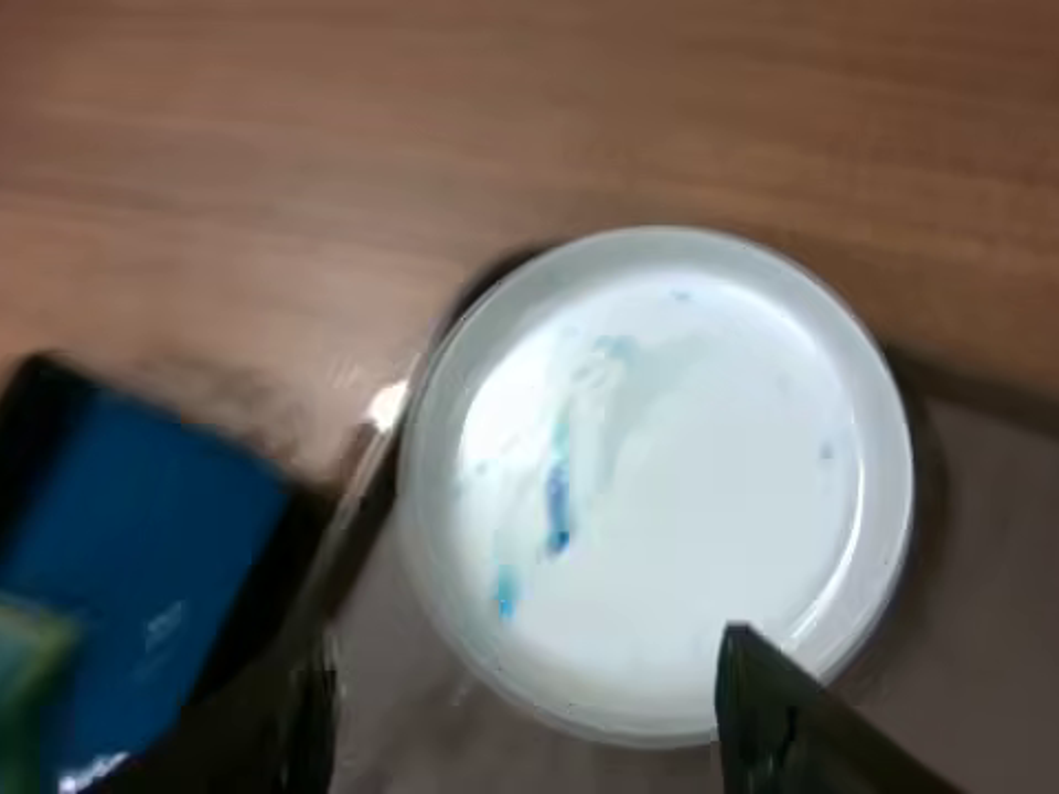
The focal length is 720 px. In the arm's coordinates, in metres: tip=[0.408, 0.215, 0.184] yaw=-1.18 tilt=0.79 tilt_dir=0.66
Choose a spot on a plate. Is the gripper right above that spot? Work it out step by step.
Plate: pixel (656, 477)
Where the gripper would land: (655, 644)
Gap right in the picture ≈ 0.003 m
Gap up in the picture ≈ 0.064 m
Picture right, in the arm's axes = (cos(yaw), sin(yaw)) = (cos(-1.18), sin(-1.18)) = (0.381, -0.925)
Picture up, in the arm's axes = (-sin(yaw), cos(yaw)) = (0.925, 0.381)
Move = gap right · picture right + gap up · picture up = 0.003 · (0.381, -0.925) + 0.064 · (0.925, 0.381) = (0.060, 0.022) m
Goal = tip + move = (0.408, 0.215) + (0.060, 0.022) = (0.468, 0.237) m
Length of the move = √(0.060² + 0.022²) = 0.064 m
Lined up (within 0.02 m)? 0.064 ≥ 0.02, so no
